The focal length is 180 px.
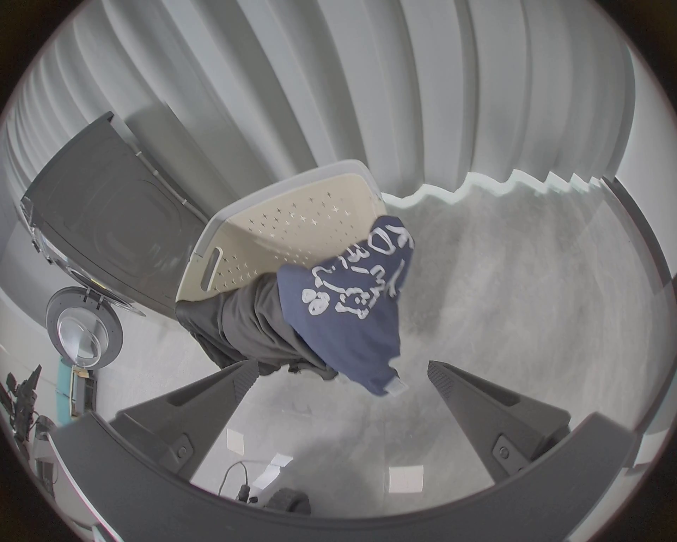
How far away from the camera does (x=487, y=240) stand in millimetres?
509

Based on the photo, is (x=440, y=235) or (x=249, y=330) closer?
(x=249, y=330)

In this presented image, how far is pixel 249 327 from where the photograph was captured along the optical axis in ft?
0.702

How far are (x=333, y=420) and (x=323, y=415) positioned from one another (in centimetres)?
2.8

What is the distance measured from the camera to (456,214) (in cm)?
60.6

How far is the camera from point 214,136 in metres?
0.471

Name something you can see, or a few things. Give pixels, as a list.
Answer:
- navy garment (353, 311)

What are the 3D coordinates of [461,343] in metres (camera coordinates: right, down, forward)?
(0.311, 0.185, 0.394)

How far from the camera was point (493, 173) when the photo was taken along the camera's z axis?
0.561m

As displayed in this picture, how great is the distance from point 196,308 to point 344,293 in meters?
0.243

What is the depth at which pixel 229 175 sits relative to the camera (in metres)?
0.592

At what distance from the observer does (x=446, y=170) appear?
0.584m

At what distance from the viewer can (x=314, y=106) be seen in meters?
0.417

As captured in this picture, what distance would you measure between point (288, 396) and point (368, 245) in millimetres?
510

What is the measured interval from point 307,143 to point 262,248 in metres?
0.405

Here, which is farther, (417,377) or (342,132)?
(342,132)

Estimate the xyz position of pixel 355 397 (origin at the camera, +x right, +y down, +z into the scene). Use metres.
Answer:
(0.042, 0.323, 0.411)

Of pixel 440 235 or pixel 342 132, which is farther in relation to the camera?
pixel 440 235
